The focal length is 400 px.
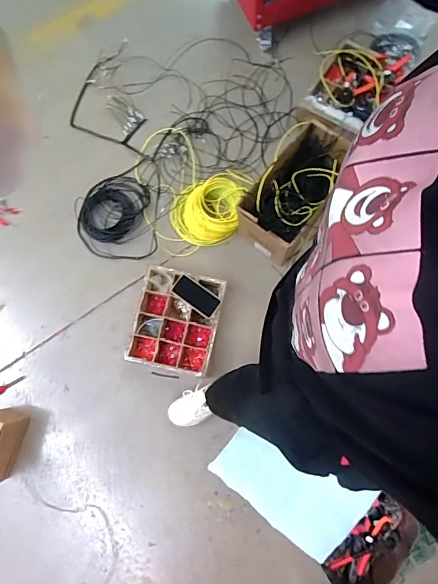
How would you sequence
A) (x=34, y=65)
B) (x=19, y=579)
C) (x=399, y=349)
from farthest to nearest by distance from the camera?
(x=34, y=65), (x=19, y=579), (x=399, y=349)

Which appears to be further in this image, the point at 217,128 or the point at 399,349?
the point at 217,128

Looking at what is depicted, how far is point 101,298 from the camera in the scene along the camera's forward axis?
1459 mm

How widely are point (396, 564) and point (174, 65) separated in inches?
74.66

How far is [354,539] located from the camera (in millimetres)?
1193

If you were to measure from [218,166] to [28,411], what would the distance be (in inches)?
43.02

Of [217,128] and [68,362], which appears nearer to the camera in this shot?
[68,362]

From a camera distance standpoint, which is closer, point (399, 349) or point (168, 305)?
point (399, 349)

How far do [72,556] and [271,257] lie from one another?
117.1 cm

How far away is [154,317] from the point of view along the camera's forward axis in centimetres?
133.6

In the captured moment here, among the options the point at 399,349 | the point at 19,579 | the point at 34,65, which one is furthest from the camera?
the point at 34,65

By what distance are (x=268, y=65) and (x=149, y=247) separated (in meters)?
0.878

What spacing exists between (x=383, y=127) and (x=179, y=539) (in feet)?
4.459

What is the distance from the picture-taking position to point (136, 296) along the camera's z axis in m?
1.423

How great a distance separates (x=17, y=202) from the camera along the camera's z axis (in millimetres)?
1502

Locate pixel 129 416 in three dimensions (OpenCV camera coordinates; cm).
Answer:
(-29.9, 41.7, 133.5)

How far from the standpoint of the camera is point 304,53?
5.135ft

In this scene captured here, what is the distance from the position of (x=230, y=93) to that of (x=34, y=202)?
0.864 meters

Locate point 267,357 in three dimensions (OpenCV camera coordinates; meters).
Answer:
(0.066, 0.090, 0.545)

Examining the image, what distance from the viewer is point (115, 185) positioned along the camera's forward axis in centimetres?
146.8

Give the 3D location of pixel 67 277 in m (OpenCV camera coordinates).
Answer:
(-0.538, -0.051, 1.413)

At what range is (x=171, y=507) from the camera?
1.266 m

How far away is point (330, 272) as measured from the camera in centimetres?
24.5
